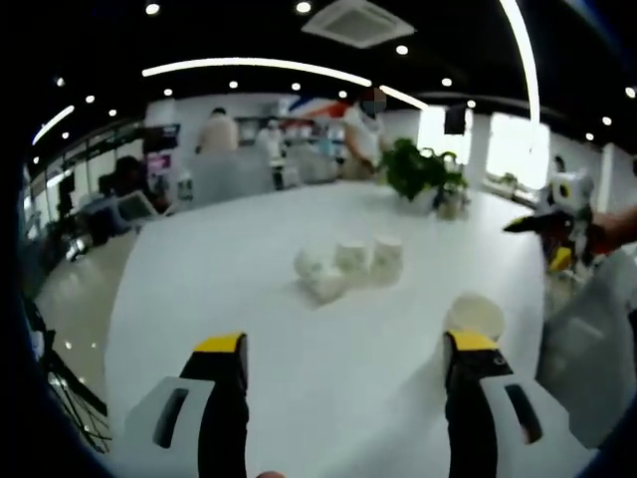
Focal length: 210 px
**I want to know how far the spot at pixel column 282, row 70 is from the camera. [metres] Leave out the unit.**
3.58

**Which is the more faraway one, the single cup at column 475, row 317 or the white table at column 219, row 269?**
white table

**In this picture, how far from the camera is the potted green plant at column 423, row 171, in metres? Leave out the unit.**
0.70

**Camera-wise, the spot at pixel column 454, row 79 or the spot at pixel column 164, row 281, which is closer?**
spot at pixel column 164, row 281

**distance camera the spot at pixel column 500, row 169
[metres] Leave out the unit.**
3.65

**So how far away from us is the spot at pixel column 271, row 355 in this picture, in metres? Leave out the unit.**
0.25

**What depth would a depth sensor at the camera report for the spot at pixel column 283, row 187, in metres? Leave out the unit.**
2.62

